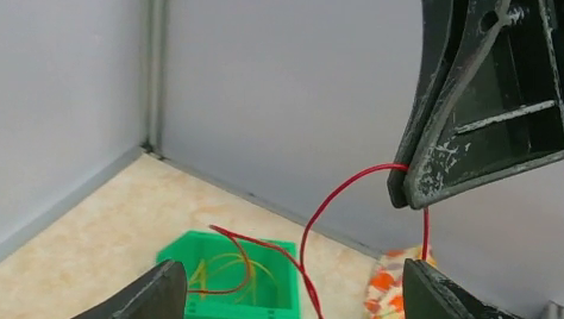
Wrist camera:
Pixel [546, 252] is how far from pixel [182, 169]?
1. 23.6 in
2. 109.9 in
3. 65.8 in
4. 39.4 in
1
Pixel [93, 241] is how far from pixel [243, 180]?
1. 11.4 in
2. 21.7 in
1
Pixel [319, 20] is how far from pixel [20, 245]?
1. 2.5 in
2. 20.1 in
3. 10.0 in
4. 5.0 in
2
